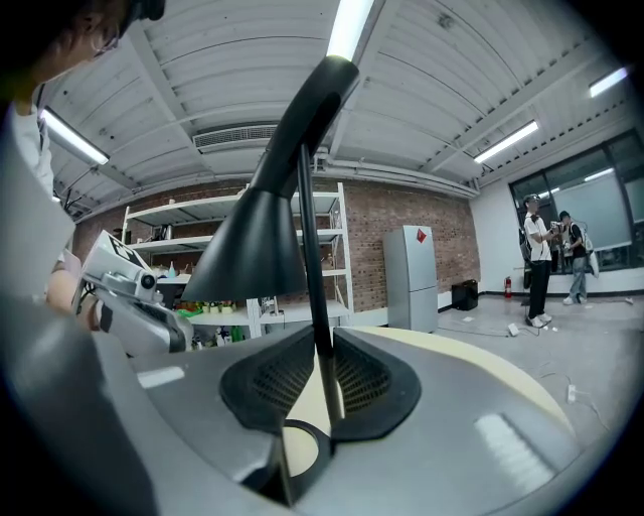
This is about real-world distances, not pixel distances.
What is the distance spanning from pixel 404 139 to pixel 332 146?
3.772ft

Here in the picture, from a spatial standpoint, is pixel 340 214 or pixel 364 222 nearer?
pixel 340 214

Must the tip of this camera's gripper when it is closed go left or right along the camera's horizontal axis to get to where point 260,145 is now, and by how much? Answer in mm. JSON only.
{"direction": "left", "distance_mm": 800}

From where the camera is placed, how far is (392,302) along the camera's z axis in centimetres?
202.1

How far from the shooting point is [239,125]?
1400 mm

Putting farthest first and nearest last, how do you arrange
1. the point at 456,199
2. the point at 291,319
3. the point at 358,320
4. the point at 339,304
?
the point at 456,199 > the point at 358,320 > the point at 339,304 > the point at 291,319

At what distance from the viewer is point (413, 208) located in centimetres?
254.9

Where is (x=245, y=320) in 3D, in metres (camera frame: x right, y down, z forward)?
(-0.761, 0.629, 1.278)

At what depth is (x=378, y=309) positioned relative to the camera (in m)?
2.207

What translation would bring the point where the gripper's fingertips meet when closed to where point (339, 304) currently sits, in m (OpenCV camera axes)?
(0.181, 0.547, 1.656)

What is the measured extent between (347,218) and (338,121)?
1322mm

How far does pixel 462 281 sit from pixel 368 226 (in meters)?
2.537

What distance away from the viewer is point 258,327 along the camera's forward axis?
129.7 centimetres

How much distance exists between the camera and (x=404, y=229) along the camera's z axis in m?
1.736

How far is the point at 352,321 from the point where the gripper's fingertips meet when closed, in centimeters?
154.0

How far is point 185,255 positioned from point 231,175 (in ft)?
4.462

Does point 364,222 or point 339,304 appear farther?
point 364,222

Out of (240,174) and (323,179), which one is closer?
(240,174)

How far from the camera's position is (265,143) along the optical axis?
1543 mm

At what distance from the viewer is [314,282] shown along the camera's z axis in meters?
0.101

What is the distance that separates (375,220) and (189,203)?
100.15 inches

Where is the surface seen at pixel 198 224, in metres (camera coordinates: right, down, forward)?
(-1.867, -0.452, 1.837)

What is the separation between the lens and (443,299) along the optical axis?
8.054ft

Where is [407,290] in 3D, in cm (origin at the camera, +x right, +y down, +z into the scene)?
(101.8, 44.6, 172.6)

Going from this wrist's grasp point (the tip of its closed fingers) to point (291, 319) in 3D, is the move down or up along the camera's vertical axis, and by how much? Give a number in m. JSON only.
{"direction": "down", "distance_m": 0.568}

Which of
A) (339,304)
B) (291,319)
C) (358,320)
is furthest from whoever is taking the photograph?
(358,320)

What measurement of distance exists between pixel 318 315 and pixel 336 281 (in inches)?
80.38
